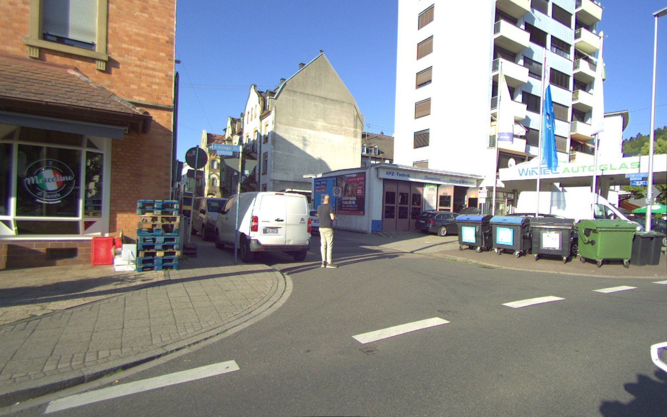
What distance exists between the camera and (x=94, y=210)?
7755 millimetres

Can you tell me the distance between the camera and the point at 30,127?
23.8ft

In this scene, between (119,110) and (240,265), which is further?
(240,265)

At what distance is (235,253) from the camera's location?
10.5 metres

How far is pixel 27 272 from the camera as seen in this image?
6486 mm

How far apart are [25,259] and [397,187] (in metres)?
18.5

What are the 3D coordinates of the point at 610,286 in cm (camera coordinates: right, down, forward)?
(591, 155, 735)

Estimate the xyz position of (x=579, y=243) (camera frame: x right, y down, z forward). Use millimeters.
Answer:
(8188, 1058, 11501)

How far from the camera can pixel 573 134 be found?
103 ft

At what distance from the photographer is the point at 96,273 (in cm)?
662

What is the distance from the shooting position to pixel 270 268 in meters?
8.49

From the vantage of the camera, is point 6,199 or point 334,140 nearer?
point 6,199

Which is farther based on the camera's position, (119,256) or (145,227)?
(145,227)

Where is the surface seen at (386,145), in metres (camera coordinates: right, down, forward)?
(10.24, -12.91, 69.96)

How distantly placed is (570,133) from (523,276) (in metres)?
29.6

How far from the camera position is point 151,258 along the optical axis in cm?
756

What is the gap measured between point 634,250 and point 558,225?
8.42 feet

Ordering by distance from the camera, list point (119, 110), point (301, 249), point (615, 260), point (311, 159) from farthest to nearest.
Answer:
point (311, 159), point (615, 260), point (301, 249), point (119, 110)

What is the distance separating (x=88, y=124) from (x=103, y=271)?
111 inches

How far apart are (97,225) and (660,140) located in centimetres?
6880

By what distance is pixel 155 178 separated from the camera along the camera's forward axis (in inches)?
331

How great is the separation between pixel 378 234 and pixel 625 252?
36.7 ft

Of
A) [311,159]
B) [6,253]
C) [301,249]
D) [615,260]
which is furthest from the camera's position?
[311,159]
